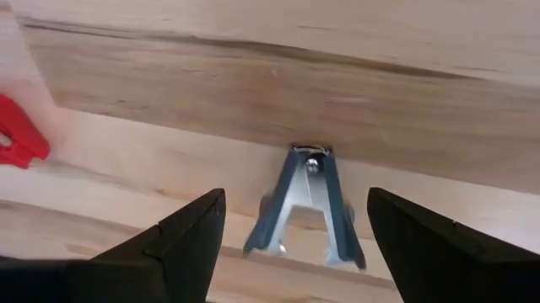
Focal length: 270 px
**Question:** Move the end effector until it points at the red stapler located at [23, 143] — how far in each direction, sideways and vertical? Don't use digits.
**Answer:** left: thirteen centimetres, up: two centimetres

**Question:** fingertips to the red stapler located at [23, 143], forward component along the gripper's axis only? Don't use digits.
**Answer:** two centimetres

